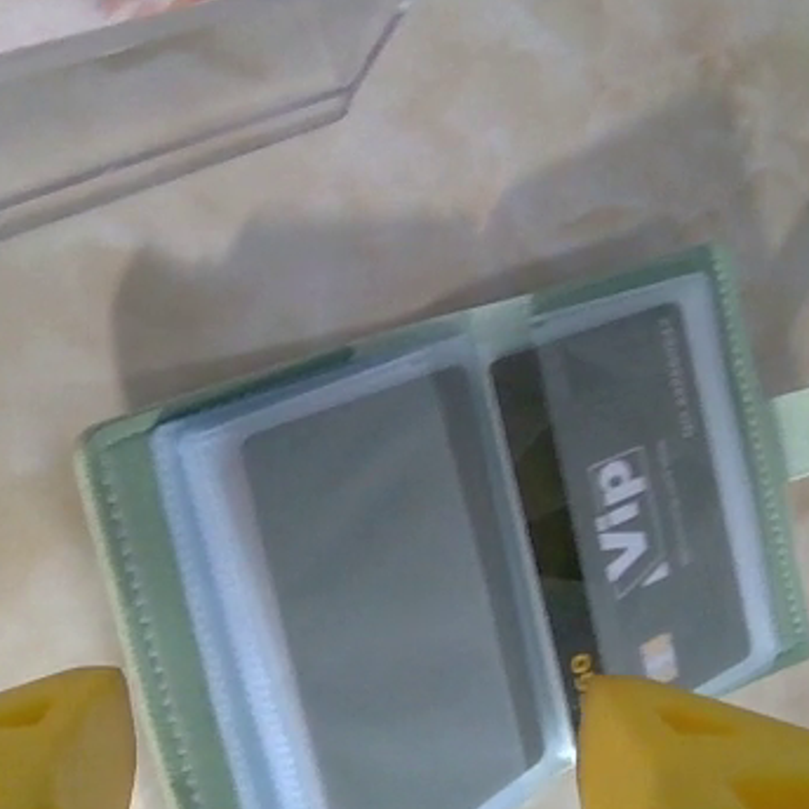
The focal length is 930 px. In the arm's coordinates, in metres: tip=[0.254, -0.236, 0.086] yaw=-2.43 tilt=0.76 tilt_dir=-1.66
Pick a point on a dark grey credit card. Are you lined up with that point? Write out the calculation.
Dark grey credit card: at (654, 544)
Spot straight below the gripper: (129, 611)
Error right in the image ~ 0.117 m
Error up in the image ~ 0.004 m
Image right, in the arm's axes = (cos(yaw), sin(yaw)) = (cos(-2.43), sin(-2.43)) = (-0.757, -0.653)
Image up, in the arm's axes = (-sin(yaw), cos(yaw)) = (0.653, -0.757)
Move = error right * image right + error up * image up = 0.117 * (-0.757, -0.653) + 0.004 * (0.653, -0.757) = (-0.086, -0.079) m
Target = tip + move = (0.254, -0.236) + (-0.086, -0.079) = (0.168, -0.315) m
Length of the move = sqrt((-0.086)**2 + (-0.079)**2) = 0.117 m
Lined up (within 0.02 m)? 0.117 >= 0.02, so no
